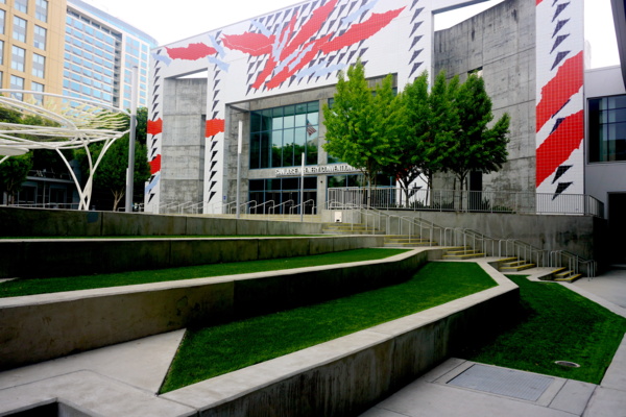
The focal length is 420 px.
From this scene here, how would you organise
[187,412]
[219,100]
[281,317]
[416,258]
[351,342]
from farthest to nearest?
[219,100]
[416,258]
[281,317]
[351,342]
[187,412]

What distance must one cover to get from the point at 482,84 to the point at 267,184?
21.5m

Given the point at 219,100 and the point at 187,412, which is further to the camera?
the point at 219,100

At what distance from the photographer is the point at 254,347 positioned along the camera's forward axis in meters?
4.05

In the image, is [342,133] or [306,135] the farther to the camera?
[306,135]

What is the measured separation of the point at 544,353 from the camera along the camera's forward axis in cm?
568

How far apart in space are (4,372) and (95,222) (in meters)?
6.33

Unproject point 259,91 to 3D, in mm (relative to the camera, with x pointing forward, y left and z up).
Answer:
(37594, 4777, 10436)

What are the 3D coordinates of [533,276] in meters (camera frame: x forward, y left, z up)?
(15.69, -8.19, -2.54)

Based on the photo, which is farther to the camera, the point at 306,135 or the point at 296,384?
the point at 306,135

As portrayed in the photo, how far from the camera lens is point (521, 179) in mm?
27078

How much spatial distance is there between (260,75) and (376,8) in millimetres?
11656

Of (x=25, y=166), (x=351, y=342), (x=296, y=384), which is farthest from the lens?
(x=25, y=166)

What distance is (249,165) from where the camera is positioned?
41.5 meters

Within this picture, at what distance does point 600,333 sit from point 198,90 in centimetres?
4288

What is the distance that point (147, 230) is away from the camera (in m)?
10.1

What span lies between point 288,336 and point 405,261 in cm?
615

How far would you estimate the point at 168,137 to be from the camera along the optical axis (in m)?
44.0

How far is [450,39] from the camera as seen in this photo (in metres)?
32.0

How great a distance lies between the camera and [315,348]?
3.73 m

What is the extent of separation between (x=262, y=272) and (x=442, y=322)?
259cm

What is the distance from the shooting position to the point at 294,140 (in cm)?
3850

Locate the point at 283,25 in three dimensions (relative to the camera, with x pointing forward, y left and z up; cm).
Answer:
(3650, 257, 1581)
